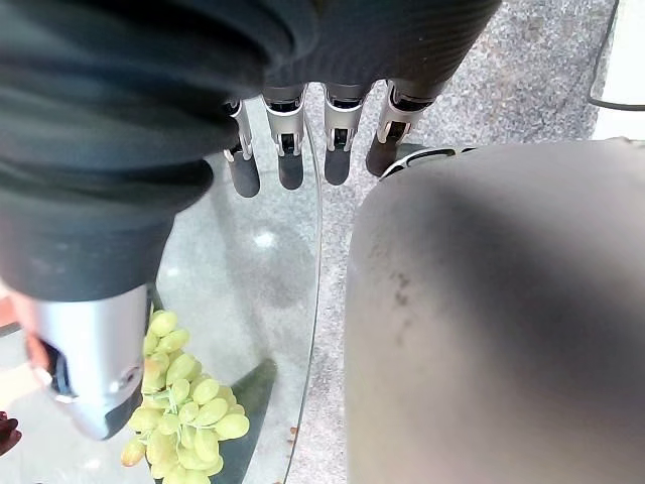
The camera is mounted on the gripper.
I'd like the distance from the camera to pixel [160, 27]. In centimeters, please.
Answer: 3.5 centimeters
What's the depth of pixel [383, 189] in this frame? In centimeters, please.
Answer: 11.7 centimeters
I'd like the distance from the camera to pixel [72, 148]. In centimeters, please.
Answer: 3.8 centimeters
What's the z-distance of pixel [358, 248] from the camera? In centimeters, please.
Answer: 10.1 centimeters
Camera-wise, pixel [339, 275] or pixel [501, 108], which is closer?
Answer: Pixel [501, 108]
How far is pixel [358, 248] located from pixel [565, 87]? In centimeters, please.
Answer: 66.4 centimeters
Looking at this photo, what's the depth of pixel [565, 87]? In centimeters, please.
Answer: 53.4 centimeters
